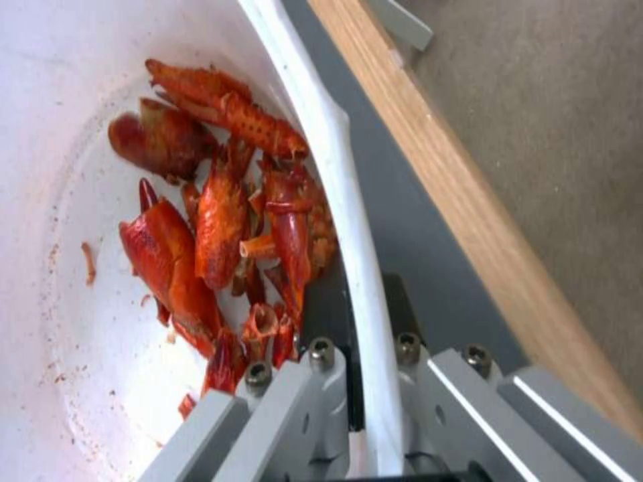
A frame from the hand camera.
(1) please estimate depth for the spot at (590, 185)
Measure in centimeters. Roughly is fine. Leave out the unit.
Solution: 75
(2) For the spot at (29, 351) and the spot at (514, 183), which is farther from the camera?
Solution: spot at (514, 183)
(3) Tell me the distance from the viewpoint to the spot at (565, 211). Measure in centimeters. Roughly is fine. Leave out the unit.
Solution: 78
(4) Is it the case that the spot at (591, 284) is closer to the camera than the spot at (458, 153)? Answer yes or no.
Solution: No.
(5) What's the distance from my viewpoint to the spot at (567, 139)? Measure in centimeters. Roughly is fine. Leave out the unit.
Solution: 79
